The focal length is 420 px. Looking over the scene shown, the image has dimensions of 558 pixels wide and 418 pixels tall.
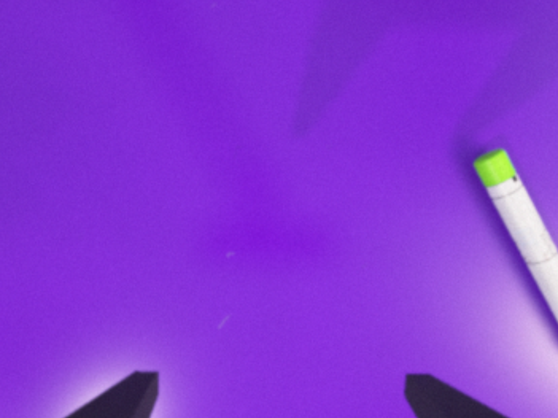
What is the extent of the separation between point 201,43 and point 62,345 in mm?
183

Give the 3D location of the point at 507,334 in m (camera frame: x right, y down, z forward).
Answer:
(0.130, 0.072, 0.241)

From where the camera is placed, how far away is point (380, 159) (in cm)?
23.2

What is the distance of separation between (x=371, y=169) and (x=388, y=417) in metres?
0.144

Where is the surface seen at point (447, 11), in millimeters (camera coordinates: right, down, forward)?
(86, -100, 229)

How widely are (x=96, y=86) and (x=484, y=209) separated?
0.218 m

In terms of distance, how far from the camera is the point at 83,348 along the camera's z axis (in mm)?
231

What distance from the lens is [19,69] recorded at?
22.1 cm

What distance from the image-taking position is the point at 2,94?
0.726ft

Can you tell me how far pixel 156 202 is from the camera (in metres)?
0.228

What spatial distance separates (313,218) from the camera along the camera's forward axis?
23.2 cm

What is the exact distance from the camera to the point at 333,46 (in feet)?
0.747

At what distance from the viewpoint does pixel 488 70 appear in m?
0.232

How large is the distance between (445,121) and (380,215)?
5.9 cm
